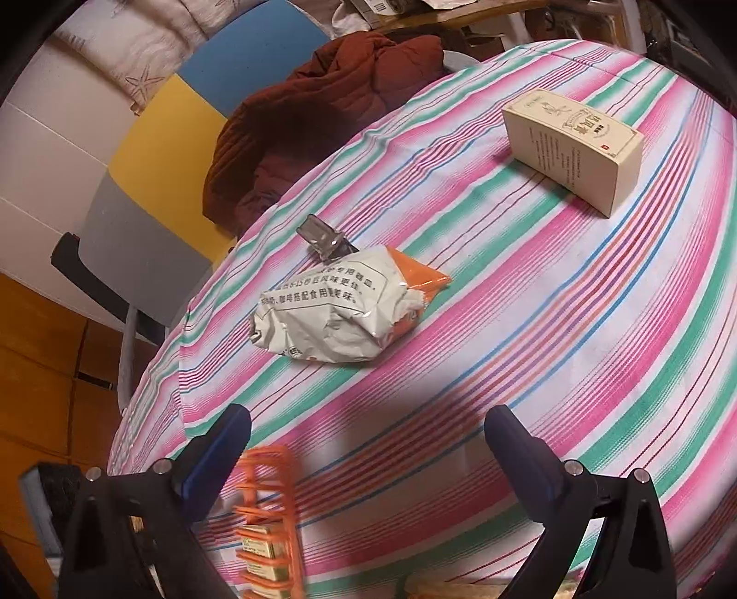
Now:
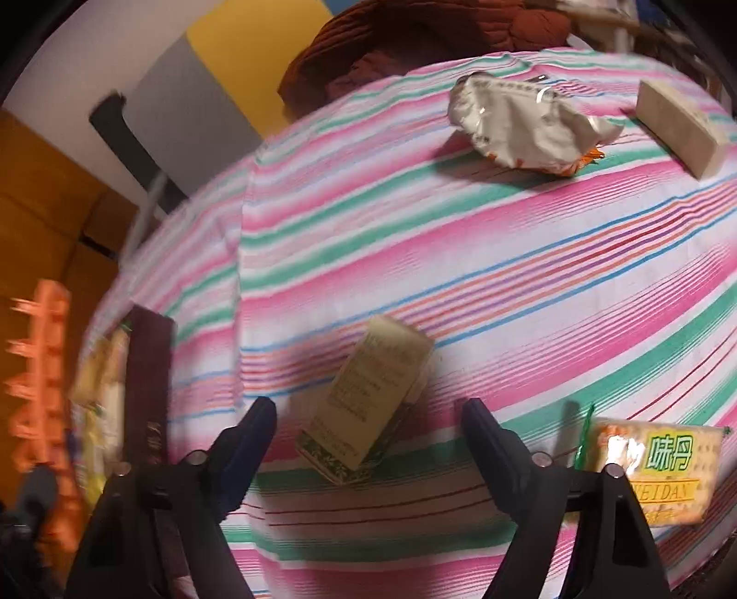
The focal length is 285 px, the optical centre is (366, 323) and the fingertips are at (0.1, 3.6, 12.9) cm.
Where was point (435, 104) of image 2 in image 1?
[296, 251]
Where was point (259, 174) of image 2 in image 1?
[186, 358]
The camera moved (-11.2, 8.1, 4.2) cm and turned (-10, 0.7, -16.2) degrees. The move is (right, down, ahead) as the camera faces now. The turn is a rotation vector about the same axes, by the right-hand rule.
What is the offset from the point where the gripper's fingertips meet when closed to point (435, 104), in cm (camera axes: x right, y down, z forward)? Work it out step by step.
Same point in image 1: (296, 251)
Lens distortion: too large to triangulate
Depth by eye ≈ 20.9 cm
Right of the camera ≈ 6.6 cm
Down from the camera ≈ -21.2 cm
From the fingertips = (right, down, depth) - fingertips = (6.6, -21.2, 20.9) - (0.1, 3.6, 12.9) = (6.5, -24.8, 8.0) cm
Is that point where the fingertips would close? no
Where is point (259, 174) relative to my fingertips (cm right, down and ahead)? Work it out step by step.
Same point in image 1: (186, 358)
Lens distortion: too large to triangulate
Depth by eye ≈ 25.5 cm
Right of the camera ≈ -11.3 cm
Down from the camera ≈ -15.7 cm
From the fingertips = (right, down, depth) - fingertips = (-11.3, -15.7, 25.5) - (0.1, 3.6, 12.9) = (-11.4, -19.3, 12.6) cm
Is that point where the fingertips would close? no
